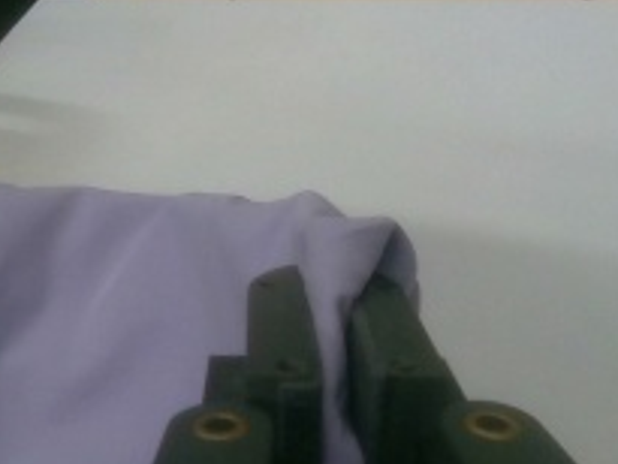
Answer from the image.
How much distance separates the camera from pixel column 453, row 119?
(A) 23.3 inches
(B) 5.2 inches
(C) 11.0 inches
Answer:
C
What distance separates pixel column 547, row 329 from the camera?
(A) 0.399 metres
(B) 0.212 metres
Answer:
B
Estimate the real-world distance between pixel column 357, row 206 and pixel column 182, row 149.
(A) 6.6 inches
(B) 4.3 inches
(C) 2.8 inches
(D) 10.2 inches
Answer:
B
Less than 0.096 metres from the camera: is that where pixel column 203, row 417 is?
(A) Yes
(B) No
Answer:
A
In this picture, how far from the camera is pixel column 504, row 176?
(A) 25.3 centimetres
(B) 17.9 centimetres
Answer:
A
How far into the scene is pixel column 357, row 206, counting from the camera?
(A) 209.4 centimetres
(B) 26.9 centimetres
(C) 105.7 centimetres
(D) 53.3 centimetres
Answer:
B
